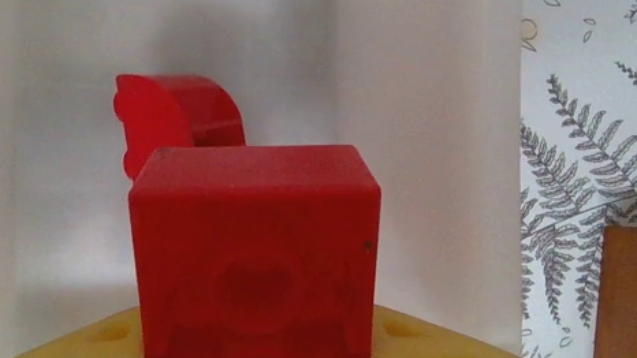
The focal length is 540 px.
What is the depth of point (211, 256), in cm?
6.3
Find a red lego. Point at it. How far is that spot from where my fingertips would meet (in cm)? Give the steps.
Where the fingertips would meet: pixel (255, 335), depth ≈ 9.3 cm
Red lego: pixel (254, 238), depth ≈ 6.3 cm
Forward = object depth - fingertip depth = 6.3 - 9.3 = -3.0 cm
Right of the fingertips ≈ 0.0 cm
Down from the fingertips ≈ -2.3 cm
Straight-line distance = √(forward² + right² + down²) = √((-3.0)² + 0.0² + (-2.3)²) = 3.8 cm
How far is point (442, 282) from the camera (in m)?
0.111
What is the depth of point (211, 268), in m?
0.064
